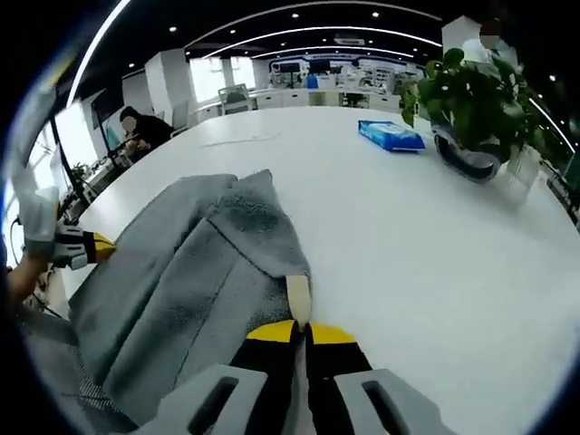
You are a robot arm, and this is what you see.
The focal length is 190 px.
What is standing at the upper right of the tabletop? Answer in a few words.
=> a leafy green potted plant
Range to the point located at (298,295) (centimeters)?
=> 12.3 centimetres.
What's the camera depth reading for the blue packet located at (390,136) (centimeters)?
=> Estimated at 34.0 centimetres.
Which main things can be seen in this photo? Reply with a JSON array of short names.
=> ["table", "cloth", "packet", "potted plant", "gripper", "person", "ceiling lights"]
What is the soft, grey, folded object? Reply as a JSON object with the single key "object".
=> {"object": "towel"}
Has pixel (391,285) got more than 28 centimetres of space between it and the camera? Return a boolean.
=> false
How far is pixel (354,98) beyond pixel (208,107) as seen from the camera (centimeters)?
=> It's 169.2 centimetres farther away.
